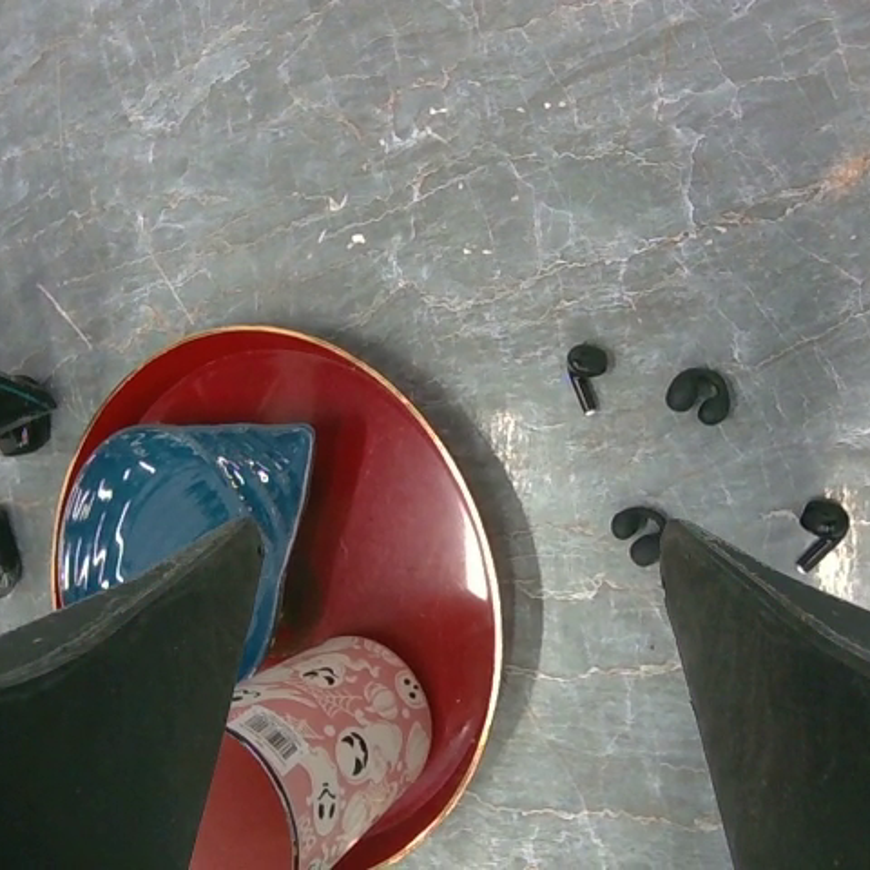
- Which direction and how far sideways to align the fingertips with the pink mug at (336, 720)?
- Approximately 5.3 cm to the left.
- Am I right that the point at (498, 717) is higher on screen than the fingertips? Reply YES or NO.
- NO.
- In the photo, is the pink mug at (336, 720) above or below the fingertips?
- The pink mug at (336, 720) appears below the fingertips in the photo.
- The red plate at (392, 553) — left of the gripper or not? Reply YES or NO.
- YES
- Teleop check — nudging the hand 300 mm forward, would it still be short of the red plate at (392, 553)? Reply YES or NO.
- NO
